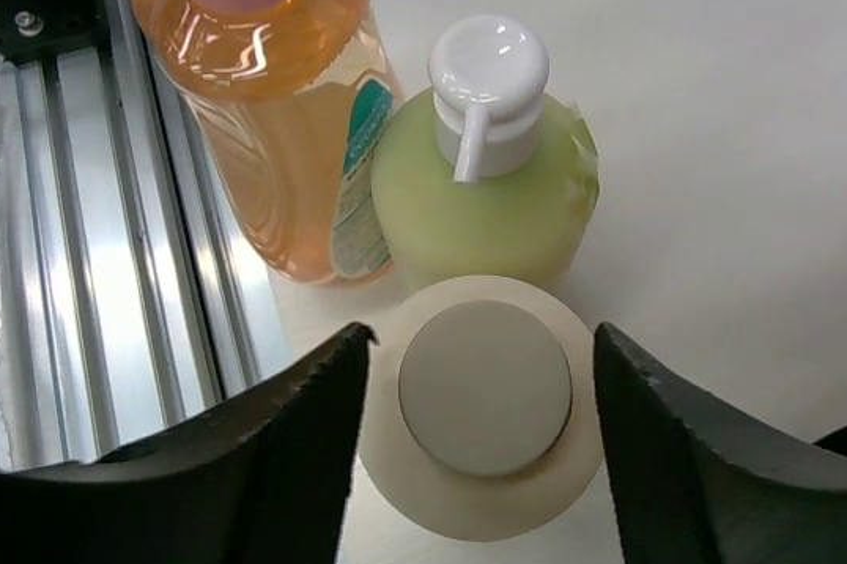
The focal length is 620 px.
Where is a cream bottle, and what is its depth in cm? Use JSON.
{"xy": [484, 397], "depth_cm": 13.6}
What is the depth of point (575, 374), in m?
0.156
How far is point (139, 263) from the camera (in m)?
0.305
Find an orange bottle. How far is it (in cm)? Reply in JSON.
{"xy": [258, 106], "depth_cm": 16.4}
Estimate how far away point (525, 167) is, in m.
0.179
